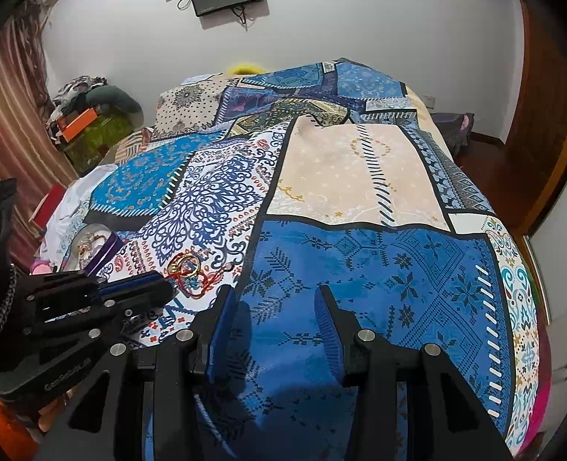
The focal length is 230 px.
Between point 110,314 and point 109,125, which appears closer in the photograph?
point 110,314

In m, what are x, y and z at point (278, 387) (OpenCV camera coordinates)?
(-0.001, 0.071, 0.085)

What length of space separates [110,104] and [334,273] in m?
1.84

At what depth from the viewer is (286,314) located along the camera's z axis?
120 millimetres

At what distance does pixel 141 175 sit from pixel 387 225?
0.38m

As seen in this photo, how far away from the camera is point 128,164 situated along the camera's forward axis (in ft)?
1.18

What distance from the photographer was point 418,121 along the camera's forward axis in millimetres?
414

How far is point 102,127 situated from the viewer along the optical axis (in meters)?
1.11

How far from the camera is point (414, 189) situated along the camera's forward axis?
7.82 inches

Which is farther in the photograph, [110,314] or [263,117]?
[263,117]

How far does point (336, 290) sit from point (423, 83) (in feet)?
5.51

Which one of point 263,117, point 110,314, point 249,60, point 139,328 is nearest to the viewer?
point 110,314

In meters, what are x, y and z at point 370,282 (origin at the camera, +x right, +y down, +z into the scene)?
(0.053, 0.031, 0.130)

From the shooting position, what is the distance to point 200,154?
32.4 centimetres

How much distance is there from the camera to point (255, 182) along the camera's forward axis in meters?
0.22

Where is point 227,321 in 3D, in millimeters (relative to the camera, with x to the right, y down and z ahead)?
(-25, 41, 95)

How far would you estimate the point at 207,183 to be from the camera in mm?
213

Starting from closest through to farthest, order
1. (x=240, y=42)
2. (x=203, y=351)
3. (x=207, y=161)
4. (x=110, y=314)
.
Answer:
1. (x=203, y=351)
2. (x=110, y=314)
3. (x=207, y=161)
4. (x=240, y=42)

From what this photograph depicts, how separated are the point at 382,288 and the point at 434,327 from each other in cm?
4.4

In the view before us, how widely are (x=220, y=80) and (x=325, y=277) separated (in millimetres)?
711

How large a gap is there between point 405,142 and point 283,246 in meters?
0.23

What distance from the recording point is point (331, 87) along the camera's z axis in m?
0.56

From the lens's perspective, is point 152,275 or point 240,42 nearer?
point 152,275
